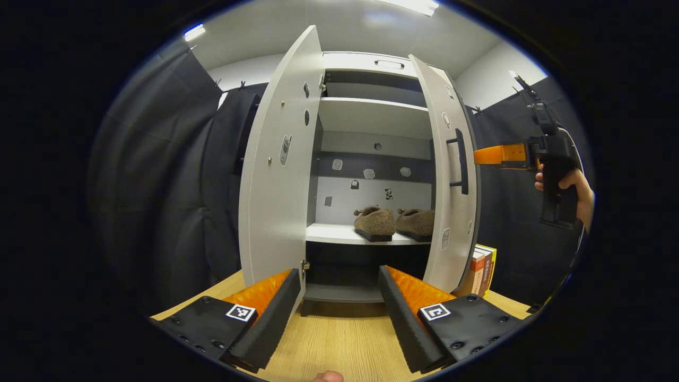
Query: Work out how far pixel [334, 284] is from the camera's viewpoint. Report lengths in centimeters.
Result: 50.3 cm.
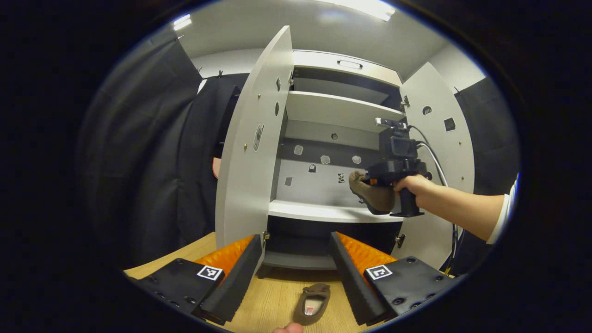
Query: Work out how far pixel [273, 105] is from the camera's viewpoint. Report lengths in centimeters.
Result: 32.0 cm.
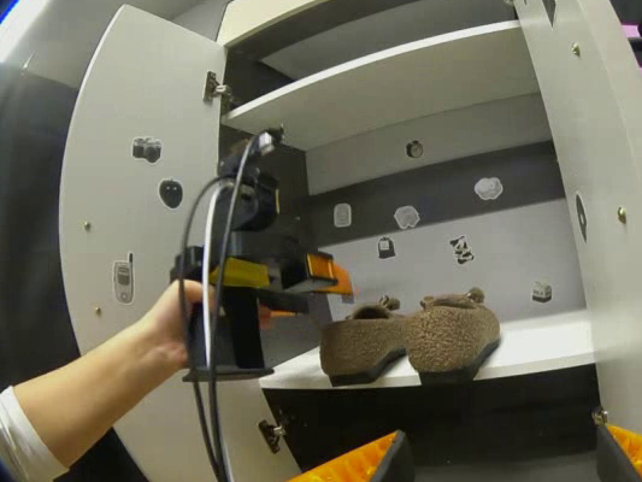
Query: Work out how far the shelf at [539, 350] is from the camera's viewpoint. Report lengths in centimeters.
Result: 38.2 cm.
